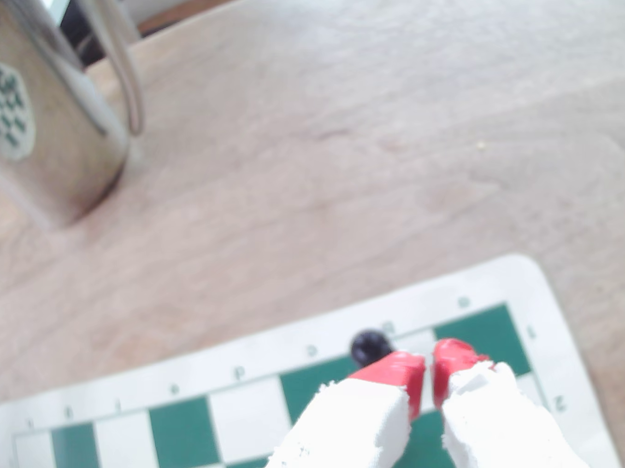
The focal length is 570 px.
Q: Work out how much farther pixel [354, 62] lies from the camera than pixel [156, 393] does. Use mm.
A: 83
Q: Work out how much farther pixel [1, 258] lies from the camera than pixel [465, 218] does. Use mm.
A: 76
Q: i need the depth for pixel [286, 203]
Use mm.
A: 310
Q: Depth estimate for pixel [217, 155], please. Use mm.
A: 341
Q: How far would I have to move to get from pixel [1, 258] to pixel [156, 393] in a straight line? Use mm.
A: 186
